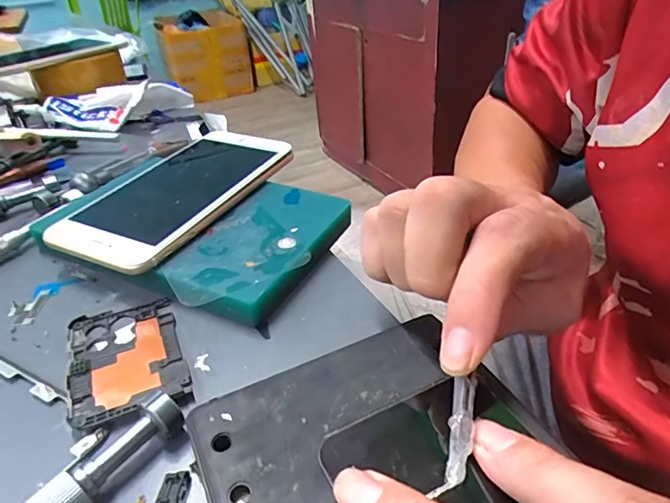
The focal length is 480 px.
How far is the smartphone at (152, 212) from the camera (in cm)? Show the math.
Edges: (82, 258), (282, 141)
Actual span parallel to the image plane ≈ 14.6 cm
Span in pixels = sqrt((282 - 82)^2 + (258 - 141)^2) = 232 px
Depth = focal length * actual span / span in pixels = 480 * 14.6 / 232 = 30.2 cm
